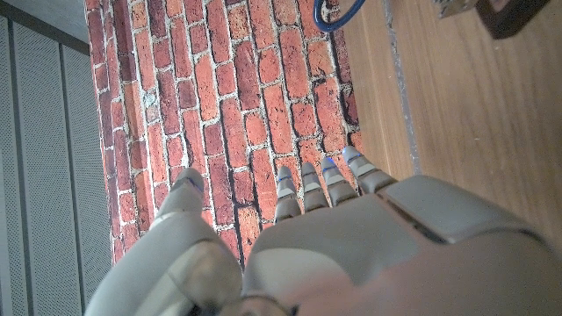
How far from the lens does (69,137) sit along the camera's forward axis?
117.8cm

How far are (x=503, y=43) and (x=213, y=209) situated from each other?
596mm

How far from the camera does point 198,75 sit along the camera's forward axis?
603 mm

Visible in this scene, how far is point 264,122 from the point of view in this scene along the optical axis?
1.811ft

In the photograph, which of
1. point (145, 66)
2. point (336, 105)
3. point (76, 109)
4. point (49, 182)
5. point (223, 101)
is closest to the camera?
point (336, 105)

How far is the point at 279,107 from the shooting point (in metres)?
0.54

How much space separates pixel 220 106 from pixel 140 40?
37.5 cm

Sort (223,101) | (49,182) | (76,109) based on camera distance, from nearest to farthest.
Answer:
(223,101), (49,182), (76,109)

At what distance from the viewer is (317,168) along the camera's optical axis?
515 millimetres

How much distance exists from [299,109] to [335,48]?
171mm

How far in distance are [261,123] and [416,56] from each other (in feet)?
1.32

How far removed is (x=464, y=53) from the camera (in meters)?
0.14

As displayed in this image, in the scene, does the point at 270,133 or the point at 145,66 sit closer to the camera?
the point at 270,133

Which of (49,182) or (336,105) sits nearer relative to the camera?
(336,105)

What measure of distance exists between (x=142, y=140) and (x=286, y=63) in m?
0.52

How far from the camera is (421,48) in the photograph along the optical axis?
0.18m

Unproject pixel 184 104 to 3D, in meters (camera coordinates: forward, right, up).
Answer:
(0.613, -0.287, 0.170)

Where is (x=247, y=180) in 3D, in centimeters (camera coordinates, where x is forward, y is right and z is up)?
(55.9, -8.4, -4.5)

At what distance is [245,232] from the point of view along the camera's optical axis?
21.96 inches

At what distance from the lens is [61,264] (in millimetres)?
1046

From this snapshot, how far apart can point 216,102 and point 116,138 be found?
37.4 cm

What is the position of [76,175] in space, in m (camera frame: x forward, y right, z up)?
(1.175, -1.197, -0.066)
